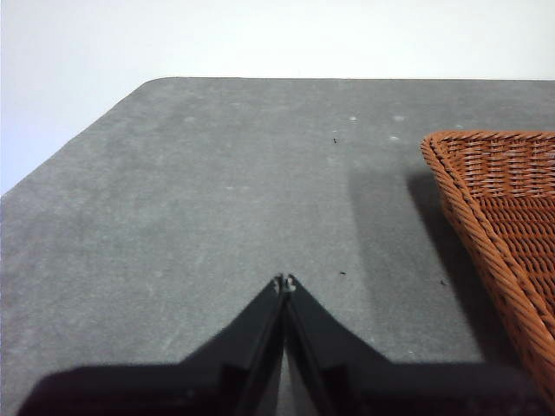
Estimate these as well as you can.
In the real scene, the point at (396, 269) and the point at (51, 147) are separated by 0.762 m, point to point.
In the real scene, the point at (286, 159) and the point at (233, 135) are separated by 0.095 m, point to point.
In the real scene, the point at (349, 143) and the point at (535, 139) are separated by 0.197 m, point to point.
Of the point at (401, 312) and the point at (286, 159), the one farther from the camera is the point at (286, 159).
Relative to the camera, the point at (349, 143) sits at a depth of 0.489 m.
